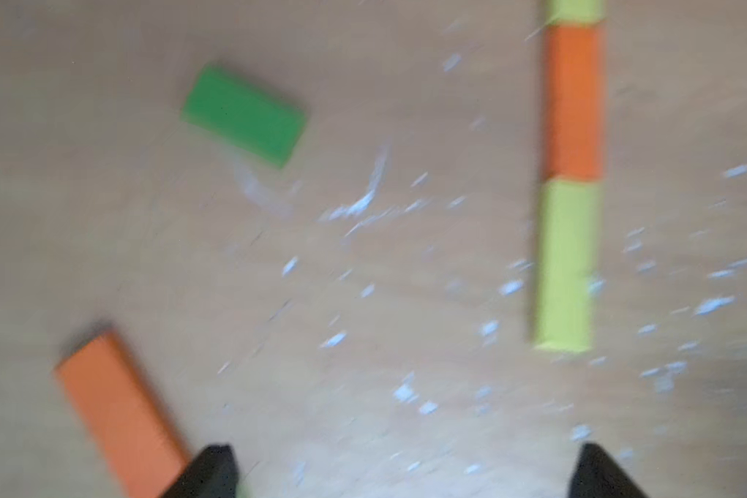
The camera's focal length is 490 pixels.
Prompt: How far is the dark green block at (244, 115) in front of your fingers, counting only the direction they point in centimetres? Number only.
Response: 19.4

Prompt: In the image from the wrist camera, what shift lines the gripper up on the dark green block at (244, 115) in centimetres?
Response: 7.9 left, then 0.2 up

